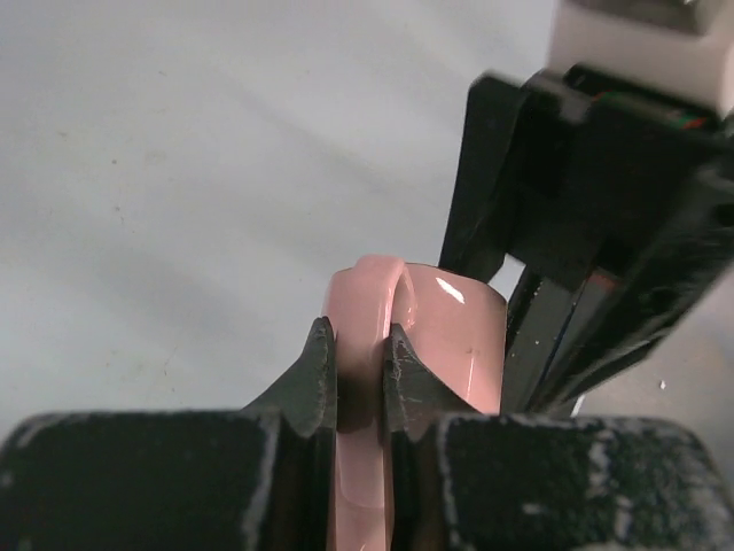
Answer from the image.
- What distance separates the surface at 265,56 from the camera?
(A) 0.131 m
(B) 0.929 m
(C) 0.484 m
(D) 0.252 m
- (C) 0.484 m
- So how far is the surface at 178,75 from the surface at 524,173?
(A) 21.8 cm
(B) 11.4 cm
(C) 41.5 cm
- (C) 41.5 cm
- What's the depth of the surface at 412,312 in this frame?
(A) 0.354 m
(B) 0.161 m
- (B) 0.161 m
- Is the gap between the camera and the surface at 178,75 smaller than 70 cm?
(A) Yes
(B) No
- (A) Yes
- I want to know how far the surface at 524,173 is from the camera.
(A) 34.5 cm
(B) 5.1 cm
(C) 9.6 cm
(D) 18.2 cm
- (D) 18.2 cm
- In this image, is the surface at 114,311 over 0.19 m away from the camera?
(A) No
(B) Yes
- (B) Yes
